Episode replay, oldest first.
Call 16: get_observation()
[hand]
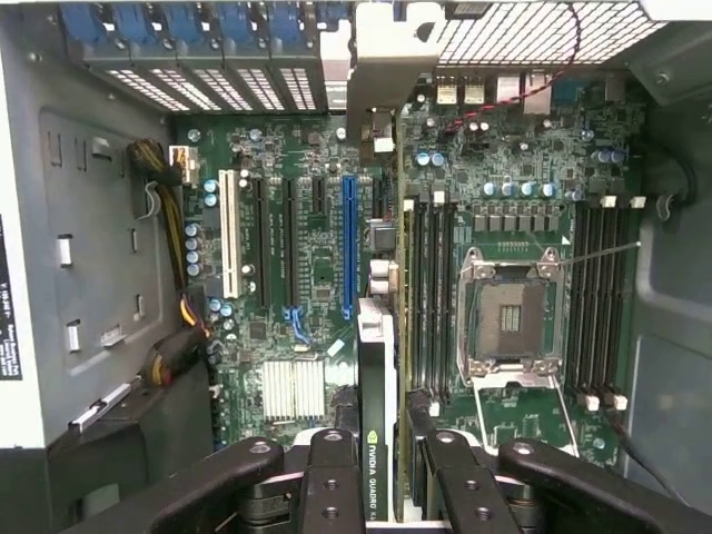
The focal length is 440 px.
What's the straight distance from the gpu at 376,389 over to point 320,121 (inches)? About 8.7 in
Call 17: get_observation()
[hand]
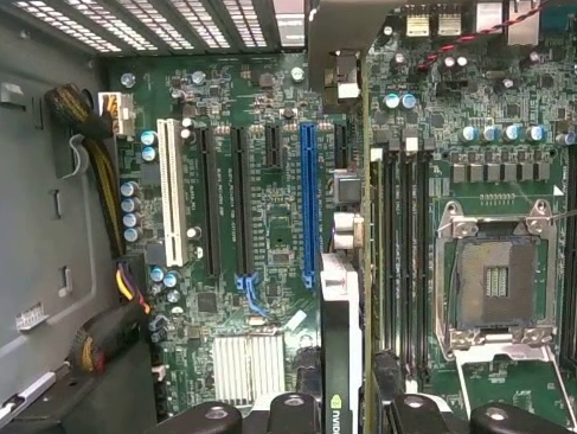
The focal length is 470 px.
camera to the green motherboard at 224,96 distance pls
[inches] About 11.1 in
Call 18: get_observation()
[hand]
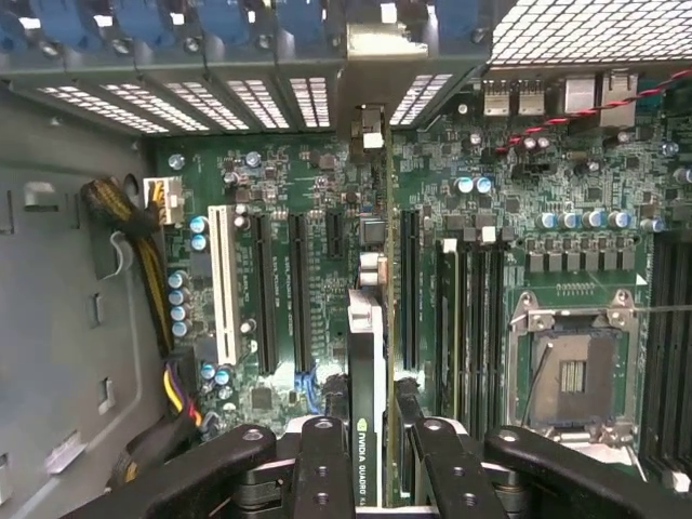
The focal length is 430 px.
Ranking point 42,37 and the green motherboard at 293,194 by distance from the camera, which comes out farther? The green motherboard at 293,194
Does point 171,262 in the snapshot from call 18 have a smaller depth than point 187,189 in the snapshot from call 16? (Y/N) Y
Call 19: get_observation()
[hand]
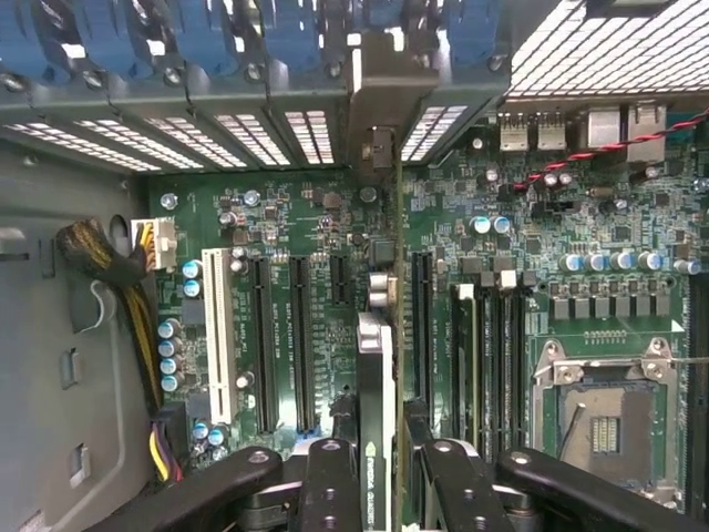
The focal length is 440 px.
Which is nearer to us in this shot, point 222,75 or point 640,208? Point 222,75
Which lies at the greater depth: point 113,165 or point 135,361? Point 135,361
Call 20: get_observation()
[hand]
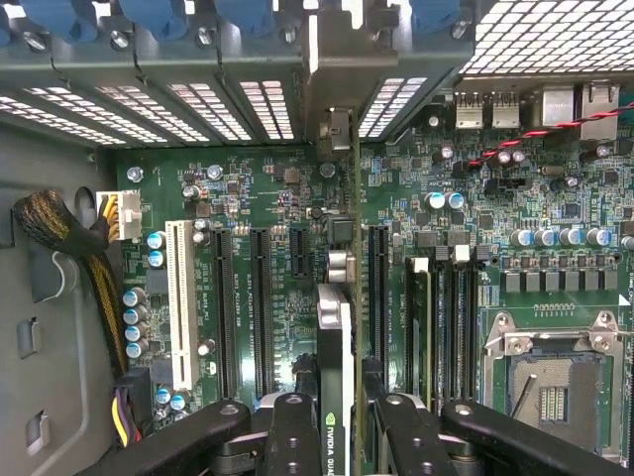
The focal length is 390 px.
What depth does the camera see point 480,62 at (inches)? About 6.0 in
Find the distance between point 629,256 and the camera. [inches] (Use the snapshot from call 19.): About 8.4 in
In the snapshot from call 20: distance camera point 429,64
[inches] About 3.9 in
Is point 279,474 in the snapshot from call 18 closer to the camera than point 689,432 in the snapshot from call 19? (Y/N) Y
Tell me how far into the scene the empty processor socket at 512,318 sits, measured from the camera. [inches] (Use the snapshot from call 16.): About 12.5 in
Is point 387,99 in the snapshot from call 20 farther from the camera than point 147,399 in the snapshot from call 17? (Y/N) N
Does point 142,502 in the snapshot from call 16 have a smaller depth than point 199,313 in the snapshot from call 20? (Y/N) Y
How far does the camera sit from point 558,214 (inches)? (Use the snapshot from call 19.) About 8.7 in
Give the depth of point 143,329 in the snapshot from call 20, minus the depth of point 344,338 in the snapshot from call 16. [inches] -4.4 in
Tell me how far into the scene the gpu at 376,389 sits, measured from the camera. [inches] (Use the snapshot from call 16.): About 5.1 in
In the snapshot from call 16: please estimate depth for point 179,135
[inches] About 11.7 in
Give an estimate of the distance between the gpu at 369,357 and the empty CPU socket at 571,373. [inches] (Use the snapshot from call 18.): About 6.9 in
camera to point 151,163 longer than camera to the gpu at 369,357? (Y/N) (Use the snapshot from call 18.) Y
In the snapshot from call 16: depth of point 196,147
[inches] About 11.7 in
